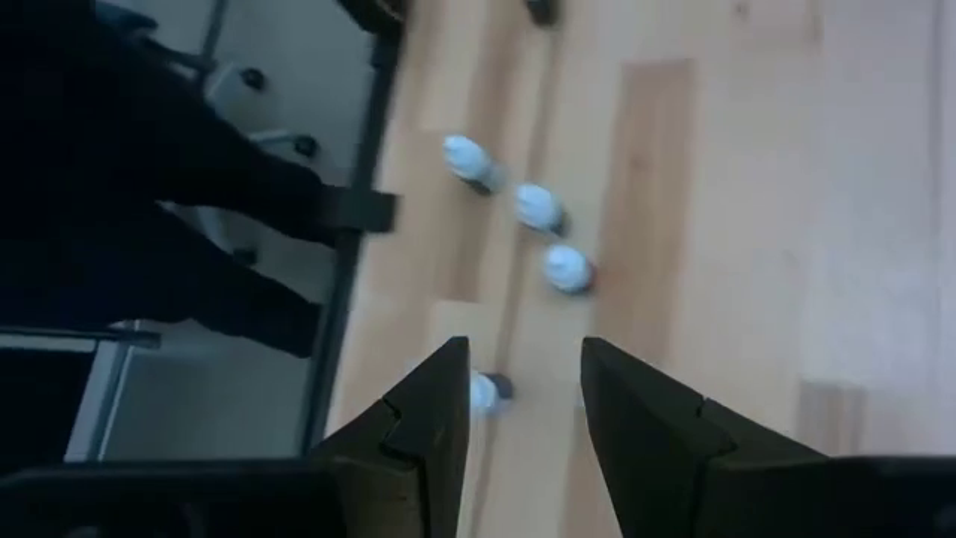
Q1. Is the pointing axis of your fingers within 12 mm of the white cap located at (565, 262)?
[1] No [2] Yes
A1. 1

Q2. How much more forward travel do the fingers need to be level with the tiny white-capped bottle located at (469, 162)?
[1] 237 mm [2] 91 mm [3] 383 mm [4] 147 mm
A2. 4

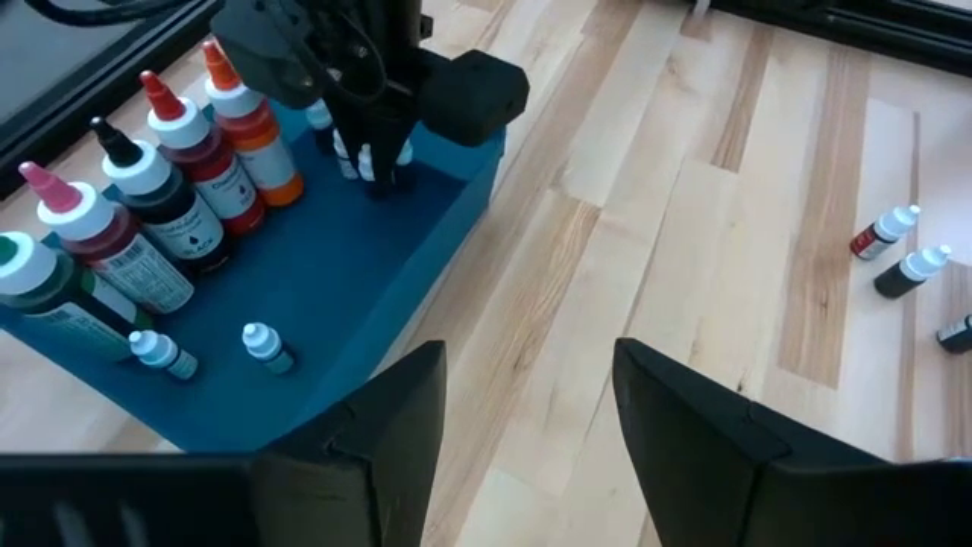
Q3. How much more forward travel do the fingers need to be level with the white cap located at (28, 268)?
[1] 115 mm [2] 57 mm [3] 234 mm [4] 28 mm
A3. 1

